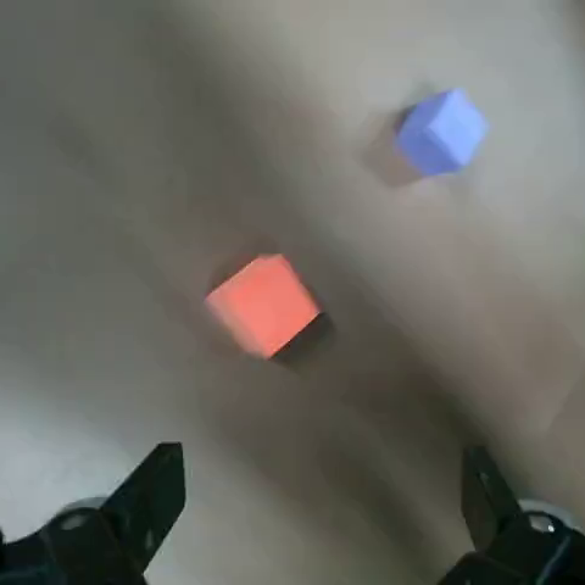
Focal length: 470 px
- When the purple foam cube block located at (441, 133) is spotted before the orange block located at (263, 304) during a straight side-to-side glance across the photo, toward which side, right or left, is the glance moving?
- Left.
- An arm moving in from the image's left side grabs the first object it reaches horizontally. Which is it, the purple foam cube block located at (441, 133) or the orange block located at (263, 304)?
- The orange block.
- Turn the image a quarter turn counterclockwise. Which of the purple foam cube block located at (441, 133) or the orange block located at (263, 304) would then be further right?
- The orange block.
